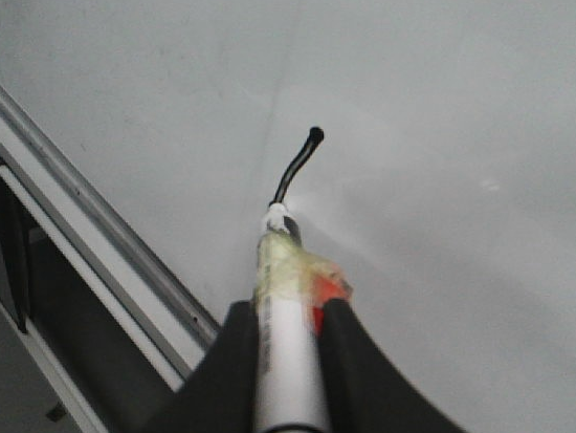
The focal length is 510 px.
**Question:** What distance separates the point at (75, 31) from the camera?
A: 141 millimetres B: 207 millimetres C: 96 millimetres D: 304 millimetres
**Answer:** D

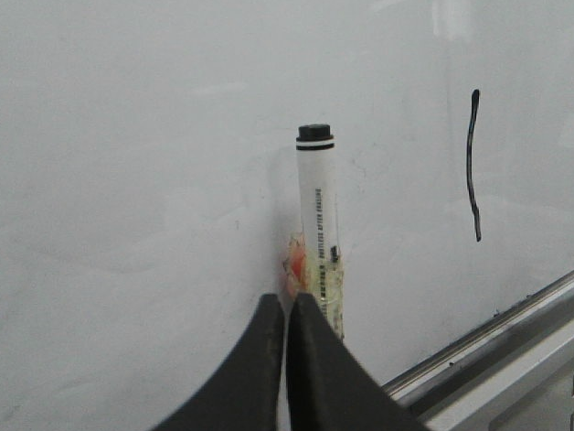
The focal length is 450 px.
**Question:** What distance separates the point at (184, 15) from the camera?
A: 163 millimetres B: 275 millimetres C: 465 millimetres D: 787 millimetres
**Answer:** A

